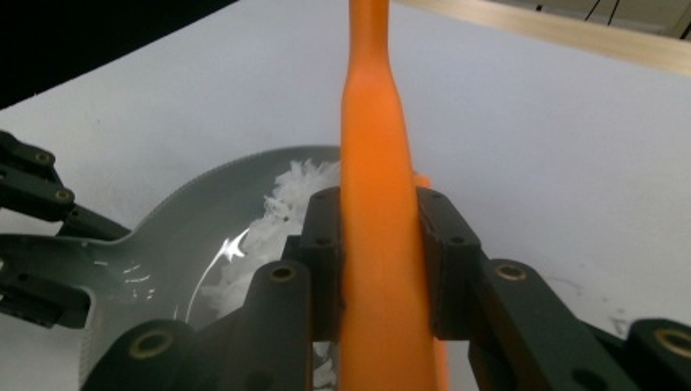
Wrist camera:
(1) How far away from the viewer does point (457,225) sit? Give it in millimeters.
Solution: Roughly 86mm.
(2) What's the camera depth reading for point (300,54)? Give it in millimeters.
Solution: It's 341mm away.
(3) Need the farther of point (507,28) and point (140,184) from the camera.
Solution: Looks like point (507,28).
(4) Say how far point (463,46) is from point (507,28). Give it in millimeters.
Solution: ~87mm
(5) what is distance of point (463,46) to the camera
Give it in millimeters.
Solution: Point (463,46) sits about 322mm away.
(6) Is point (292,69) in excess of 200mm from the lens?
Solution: yes
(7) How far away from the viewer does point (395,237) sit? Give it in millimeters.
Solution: The camera is 92mm from point (395,237).
